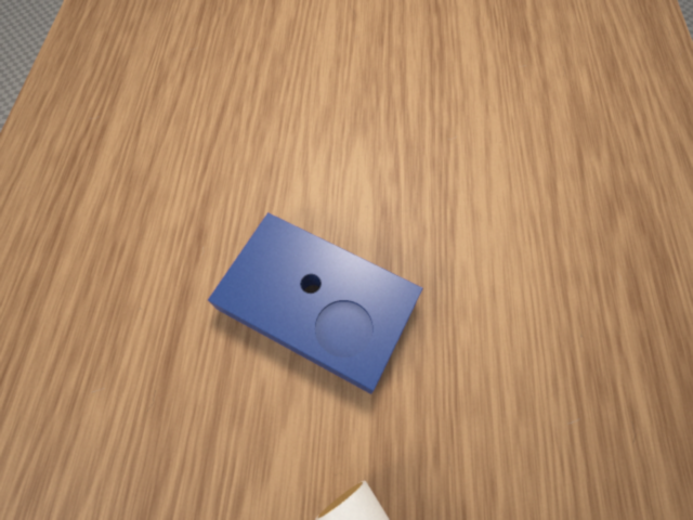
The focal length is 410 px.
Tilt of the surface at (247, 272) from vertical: 90 degrees
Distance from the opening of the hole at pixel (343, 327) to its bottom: 0.3 cm
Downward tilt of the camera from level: 67 degrees
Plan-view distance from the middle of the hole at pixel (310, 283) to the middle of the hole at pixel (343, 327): 3.6 cm
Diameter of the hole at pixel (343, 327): 3.6 cm
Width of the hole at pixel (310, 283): 1.4 cm
